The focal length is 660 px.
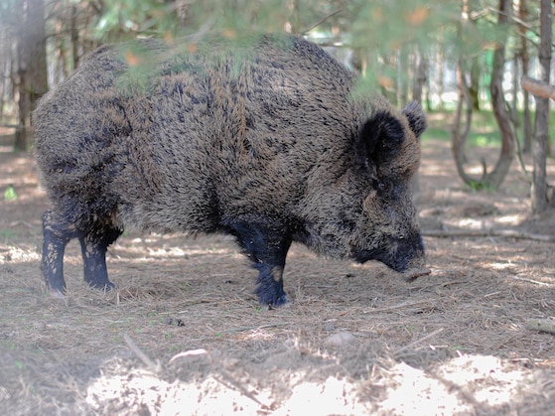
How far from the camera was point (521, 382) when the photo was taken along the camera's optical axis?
351 centimetres

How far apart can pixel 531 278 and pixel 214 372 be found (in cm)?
352

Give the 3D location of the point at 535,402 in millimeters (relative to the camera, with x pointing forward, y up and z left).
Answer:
(3296, -967, -1282)

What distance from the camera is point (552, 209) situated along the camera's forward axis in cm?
833

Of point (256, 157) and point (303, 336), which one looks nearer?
point (303, 336)

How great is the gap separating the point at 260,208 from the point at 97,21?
1.92 metres

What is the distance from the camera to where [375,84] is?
3263 mm

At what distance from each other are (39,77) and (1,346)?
8.58 metres

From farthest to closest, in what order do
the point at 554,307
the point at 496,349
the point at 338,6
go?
1. the point at 338,6
2. the point at 554,307
3. the point at 496,349

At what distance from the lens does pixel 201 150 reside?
17.5 ft

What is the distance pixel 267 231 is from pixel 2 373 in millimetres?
2413

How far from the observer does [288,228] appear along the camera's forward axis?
216 inches

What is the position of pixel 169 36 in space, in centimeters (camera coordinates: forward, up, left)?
(361, 94, 59)

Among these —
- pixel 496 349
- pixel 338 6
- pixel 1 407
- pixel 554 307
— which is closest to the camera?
pixel 1 407

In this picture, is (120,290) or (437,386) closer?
(437,386)

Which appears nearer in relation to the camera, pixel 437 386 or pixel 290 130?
pixel 437 386

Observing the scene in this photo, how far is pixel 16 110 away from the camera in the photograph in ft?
53.3

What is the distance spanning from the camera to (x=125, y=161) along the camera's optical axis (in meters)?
5.41

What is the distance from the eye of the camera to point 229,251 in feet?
25.2

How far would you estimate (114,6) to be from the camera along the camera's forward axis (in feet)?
11.9

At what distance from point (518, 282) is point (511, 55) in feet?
43.0

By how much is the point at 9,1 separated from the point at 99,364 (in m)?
3.62

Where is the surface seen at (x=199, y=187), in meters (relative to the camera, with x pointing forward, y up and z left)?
(5.40, 0.17, 0.64)
